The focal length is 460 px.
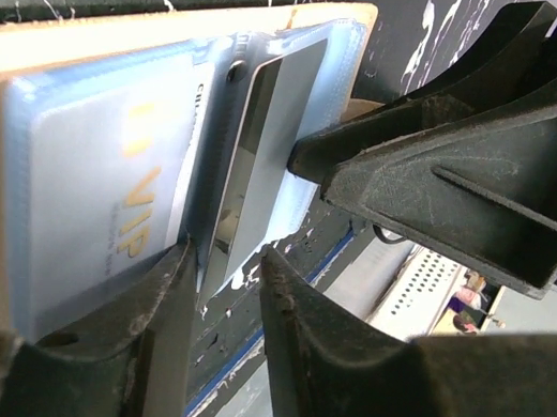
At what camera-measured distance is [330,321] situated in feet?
0.276

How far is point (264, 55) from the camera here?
120 millimetres

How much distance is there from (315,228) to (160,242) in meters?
0.166

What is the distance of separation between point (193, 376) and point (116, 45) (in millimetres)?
196

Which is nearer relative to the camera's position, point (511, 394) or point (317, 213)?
point (511, 394)

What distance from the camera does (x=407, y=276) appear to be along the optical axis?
851mm

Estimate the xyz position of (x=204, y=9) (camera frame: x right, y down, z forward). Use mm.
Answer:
(-17, -46, 104)

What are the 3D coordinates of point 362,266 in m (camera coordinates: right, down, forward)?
(0.089, 0.062, 0.510)

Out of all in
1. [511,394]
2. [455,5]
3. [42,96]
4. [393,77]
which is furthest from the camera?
[455,5]

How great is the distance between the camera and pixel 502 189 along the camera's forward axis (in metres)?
0.160

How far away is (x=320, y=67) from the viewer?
155mm

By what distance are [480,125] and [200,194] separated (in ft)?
0.288

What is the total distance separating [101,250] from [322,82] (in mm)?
97

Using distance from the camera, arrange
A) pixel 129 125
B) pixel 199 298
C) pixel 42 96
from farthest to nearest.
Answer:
pixel 199 298, pixel 129 125, pixel 42 96

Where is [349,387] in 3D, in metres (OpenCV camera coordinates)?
(0.007, 0.017, 0.045)

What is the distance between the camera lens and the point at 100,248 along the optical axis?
4.04 inches

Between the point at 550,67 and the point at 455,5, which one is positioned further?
the point at 455,5

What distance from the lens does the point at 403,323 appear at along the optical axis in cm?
77.9

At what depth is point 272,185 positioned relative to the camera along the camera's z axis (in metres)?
0.169

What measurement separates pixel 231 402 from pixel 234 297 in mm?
147

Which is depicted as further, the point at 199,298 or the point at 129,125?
the point at 199,298

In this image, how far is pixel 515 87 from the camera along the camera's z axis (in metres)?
0.196
